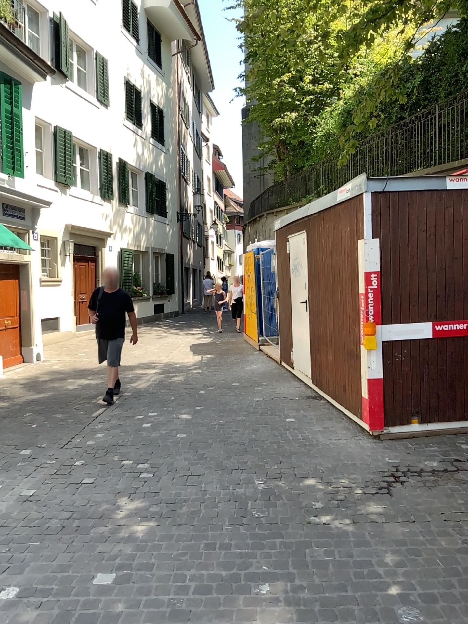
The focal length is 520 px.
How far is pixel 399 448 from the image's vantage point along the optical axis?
4.60 metres

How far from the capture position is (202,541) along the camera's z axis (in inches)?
124

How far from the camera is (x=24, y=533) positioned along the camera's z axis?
3.34 metres

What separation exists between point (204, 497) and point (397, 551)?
55.4 inches

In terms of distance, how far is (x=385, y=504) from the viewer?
11.6 feet

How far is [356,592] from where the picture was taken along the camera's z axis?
259 cm

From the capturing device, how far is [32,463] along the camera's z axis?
4.57m

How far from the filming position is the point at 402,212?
191 inches

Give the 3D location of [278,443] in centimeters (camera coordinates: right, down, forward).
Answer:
(40, 125, 487)

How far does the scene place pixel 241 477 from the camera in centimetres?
411

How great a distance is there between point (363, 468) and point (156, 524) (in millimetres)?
1749

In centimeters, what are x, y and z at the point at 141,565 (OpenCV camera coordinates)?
(-52, 142, 290)

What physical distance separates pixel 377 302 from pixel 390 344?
41cm

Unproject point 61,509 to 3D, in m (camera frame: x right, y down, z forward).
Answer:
(-1.22, 1.40, 3.66)

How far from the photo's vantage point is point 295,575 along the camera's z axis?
9.04 feet
